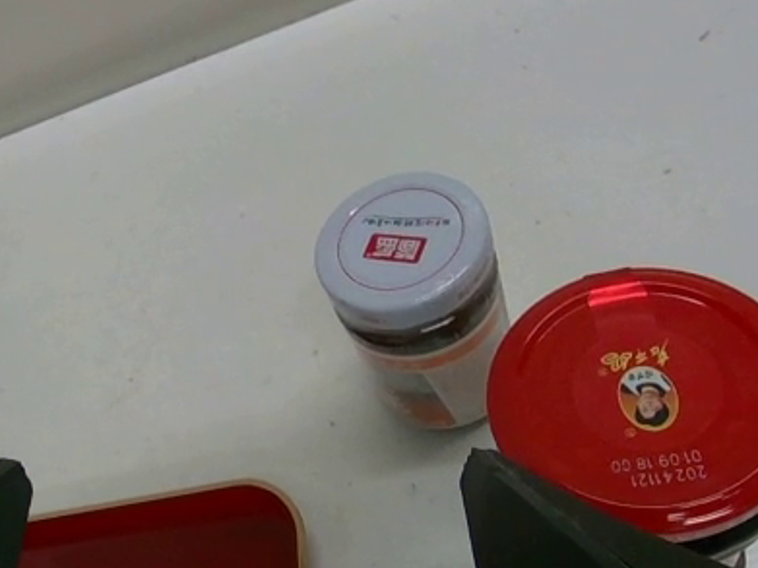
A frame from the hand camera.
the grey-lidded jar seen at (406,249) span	10.4 cm
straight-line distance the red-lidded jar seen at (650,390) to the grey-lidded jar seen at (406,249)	11.2 cm
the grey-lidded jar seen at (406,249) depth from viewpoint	26.2 cm
